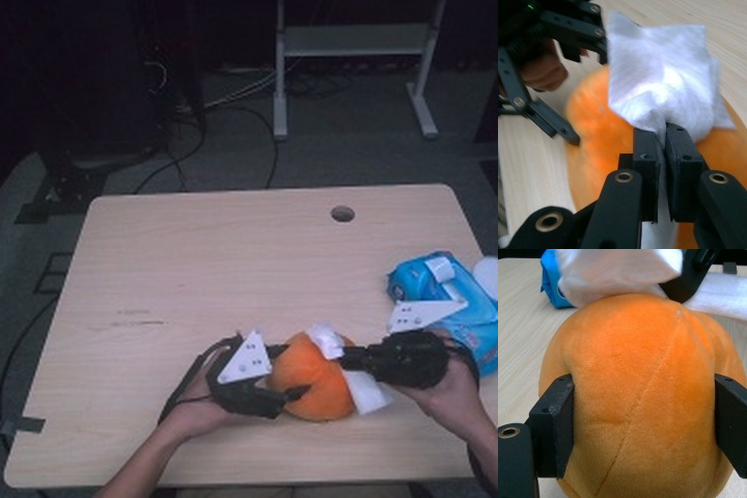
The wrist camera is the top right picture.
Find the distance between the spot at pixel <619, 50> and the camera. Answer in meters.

~0.107 m.

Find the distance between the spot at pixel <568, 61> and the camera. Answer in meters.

~0.366 m.

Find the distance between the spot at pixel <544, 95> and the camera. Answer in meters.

~0.323 m.

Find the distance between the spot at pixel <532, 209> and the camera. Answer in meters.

~0.214 m.

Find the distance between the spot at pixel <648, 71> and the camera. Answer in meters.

~0.107 m.

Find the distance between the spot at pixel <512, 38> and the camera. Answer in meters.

~0.172 m.

